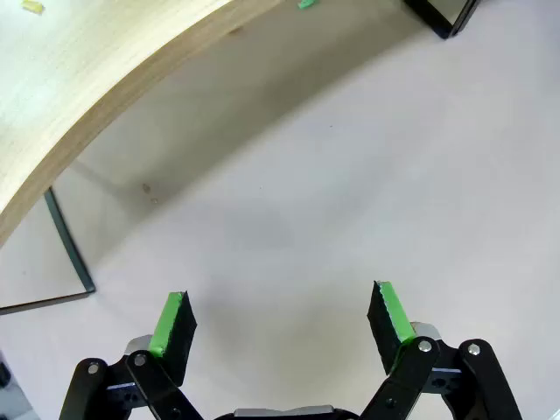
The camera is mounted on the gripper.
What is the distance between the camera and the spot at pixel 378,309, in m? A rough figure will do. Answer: Around 0.13 m.
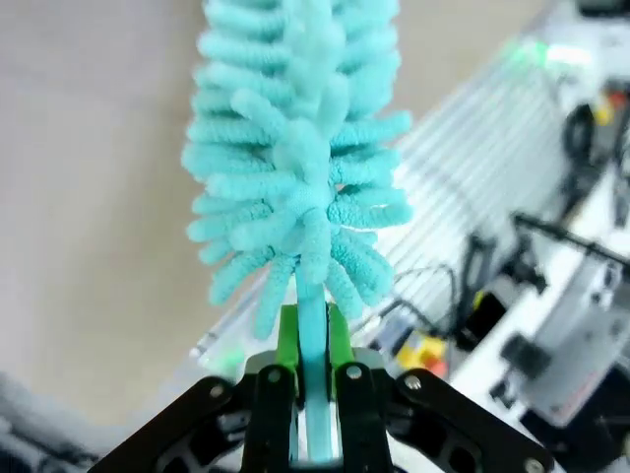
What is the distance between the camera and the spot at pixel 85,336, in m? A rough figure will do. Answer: Around 0.29 m.
